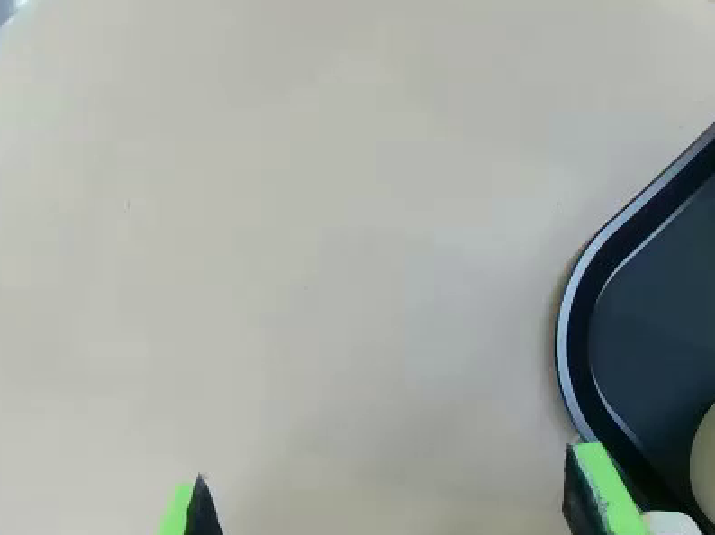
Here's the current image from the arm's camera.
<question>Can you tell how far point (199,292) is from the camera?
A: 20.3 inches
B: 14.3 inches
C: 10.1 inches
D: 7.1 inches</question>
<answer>C</answer>
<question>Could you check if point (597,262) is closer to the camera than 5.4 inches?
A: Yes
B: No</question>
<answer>B</answer>
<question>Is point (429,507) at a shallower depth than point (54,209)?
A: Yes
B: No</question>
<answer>A</answer>
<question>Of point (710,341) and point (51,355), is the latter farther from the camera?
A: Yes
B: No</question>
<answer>A</answer>
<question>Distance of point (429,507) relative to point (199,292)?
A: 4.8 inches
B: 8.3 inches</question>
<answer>A</answer>
